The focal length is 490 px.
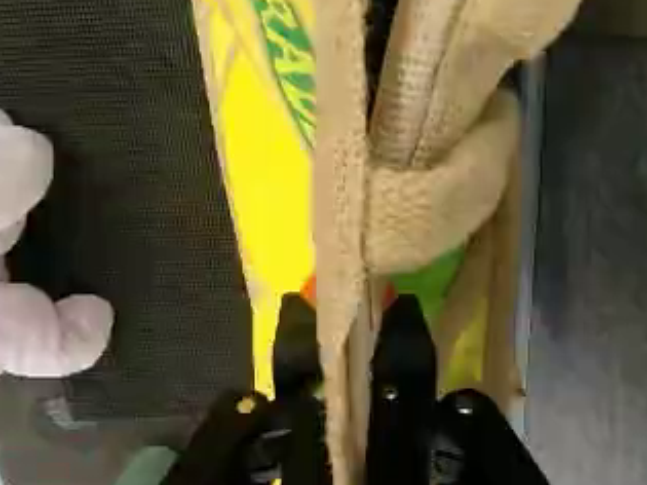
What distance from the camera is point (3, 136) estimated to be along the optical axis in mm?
419

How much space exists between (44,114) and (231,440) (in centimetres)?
44.2

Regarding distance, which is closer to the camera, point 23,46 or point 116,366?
point 23,46

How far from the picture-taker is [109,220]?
0.497 m

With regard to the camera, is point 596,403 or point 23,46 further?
point 23,46

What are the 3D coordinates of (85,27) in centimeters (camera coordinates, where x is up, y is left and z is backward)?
(18.6, 20.6, -42.0)

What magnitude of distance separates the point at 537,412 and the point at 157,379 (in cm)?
39.9

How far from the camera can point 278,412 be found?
134mm

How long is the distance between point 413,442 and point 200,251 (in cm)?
41.1

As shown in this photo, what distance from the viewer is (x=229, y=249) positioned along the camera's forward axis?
499mm

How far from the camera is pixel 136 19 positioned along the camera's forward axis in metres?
0.413

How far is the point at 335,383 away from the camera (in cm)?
10.7

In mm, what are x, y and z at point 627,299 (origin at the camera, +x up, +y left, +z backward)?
(-34, -181, -288)

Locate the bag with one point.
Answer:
(261, 105)

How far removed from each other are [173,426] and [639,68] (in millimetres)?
577

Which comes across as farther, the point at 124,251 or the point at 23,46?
the point at 124,251

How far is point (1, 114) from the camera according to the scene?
45.1cm

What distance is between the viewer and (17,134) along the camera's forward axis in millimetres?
429
